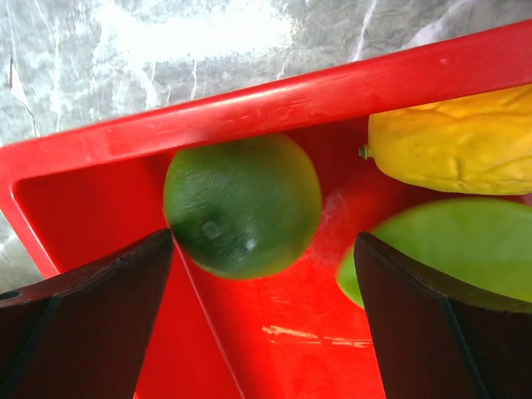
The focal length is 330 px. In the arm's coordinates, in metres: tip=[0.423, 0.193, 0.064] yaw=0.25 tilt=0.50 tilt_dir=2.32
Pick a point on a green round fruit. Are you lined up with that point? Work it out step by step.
Green round fruit: at (241, 204)
Going straight down, the gripper lands at: (260, 238)
Gap right in the picture ≈ -0.003 m
Gap up in the picture ≈ 0.024 m
Picture right, in the arm's axes = (cos(yaw), sin(yaw)) = (cos(0.25), sin(0.25)) = (0.969, 0.247)
Picture up, in the arm's axes = (-sin(yaw), cos(yaw)) = (-0.247, 0.969)
Move = gap right · picture right + gap up · picture up = -0.003 · (0.969, 0.247) + 0.024 · (-0.247, 0.969) = (-0.009, 0.023) m
Target = tip + move = (0.423, 0.193) + (-0.009, 0.023) = (0.414, 0.216) m
Distance to move = √((-0.009)² + 0.023²) = 0.025 m
Lined up (within 0.02 m)? 0.025 ≥ 0.02, so no
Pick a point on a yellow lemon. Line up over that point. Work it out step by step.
Yellow lemon: at (453, 150)
Going straight down, the gripper lands at: (260, 238)
Gap right in the picture ≈ 0.071 m
Gap up in the picture ≈ 0.047 m
Picture right, in the arm's axes = (cos(yaw), sin(yaw)) = (cos(0.25), sin(0.25)) = (0.969, 0.247)
Picture up, in the arm's axes = (-sin(yaw), cos(yaw)) = (-0.247, 0.969)
Move = gap right · picture right + gap up · picture up = 0.071 · (0.969, 0.247) + 0.047 · (-0.247, 0.969) = (0.057, 0.063) m
Target = tip + move = (0.423, 0.193) + (0.057, 0.063) = (0.480, 0.256) m
Distance to move = √(0.057² + 0.063²) = 0.085 m
Lined up already (within 0.02 m)? 0.085 ≥ 0.02, so no
